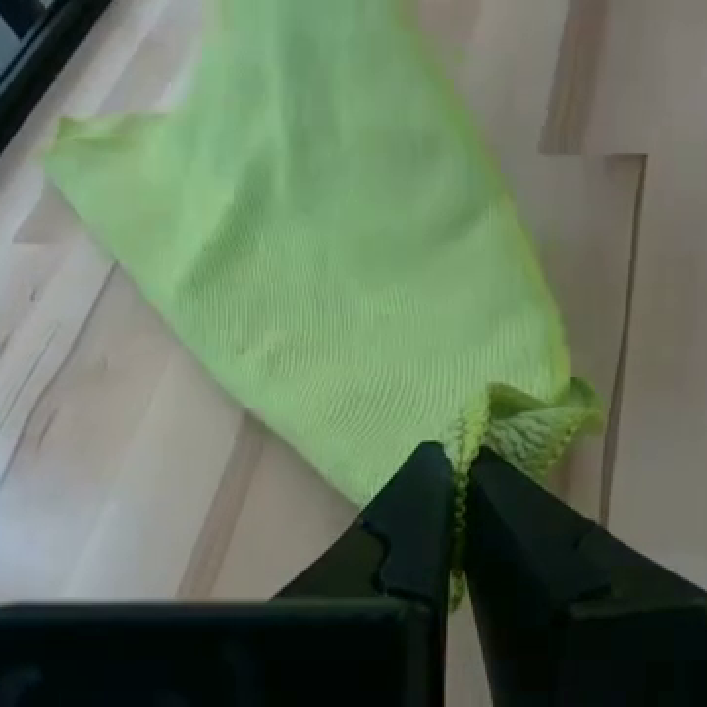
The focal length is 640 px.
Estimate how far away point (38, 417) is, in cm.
25.7
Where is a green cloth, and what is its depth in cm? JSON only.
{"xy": [297, 205], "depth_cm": 25.6}
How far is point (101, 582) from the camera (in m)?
0.214
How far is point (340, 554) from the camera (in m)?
0.067
